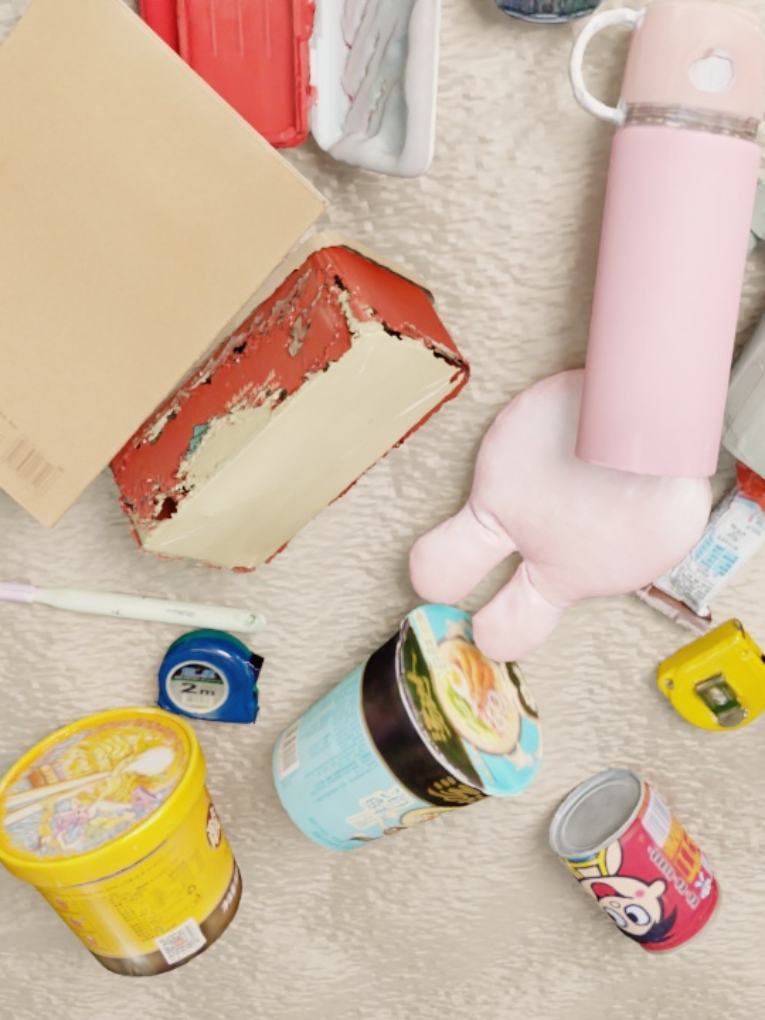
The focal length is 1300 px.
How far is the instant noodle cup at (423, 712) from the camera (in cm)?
70.8
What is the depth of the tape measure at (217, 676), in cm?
73.4
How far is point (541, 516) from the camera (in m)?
0.635
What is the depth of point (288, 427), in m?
0.576
